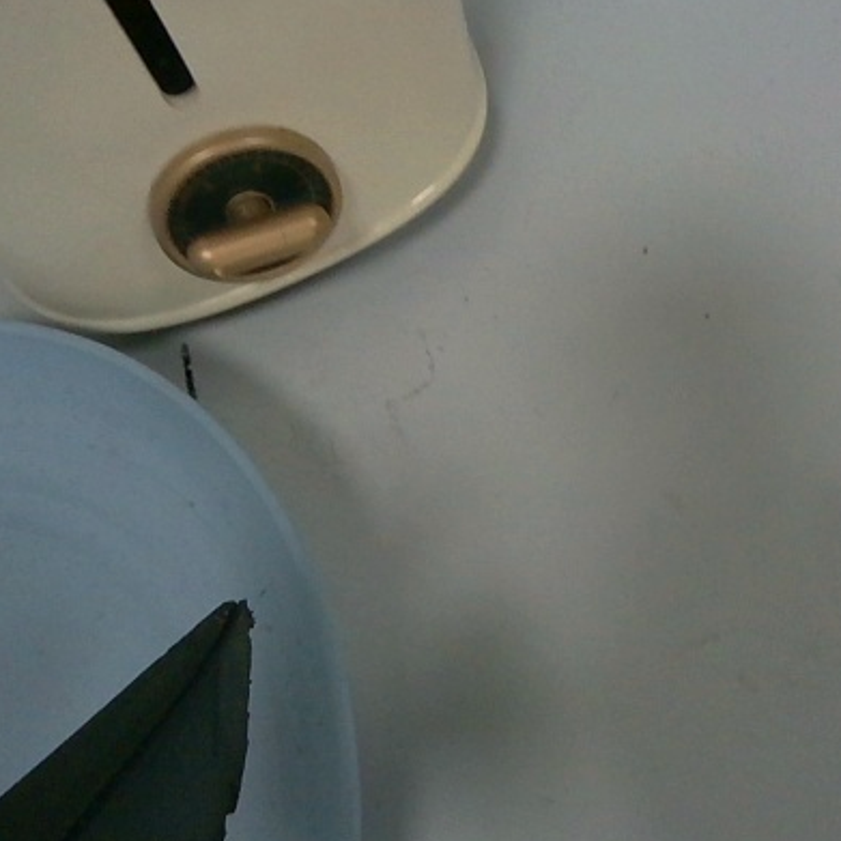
Is the arm lined up on the blue plate at (x=29, y=512), give or take 5 cm?
No.
Would moving the gripper 4 cm in its pointing direction leave it still before the blue plate at (x=29, y=512)?
Yes.
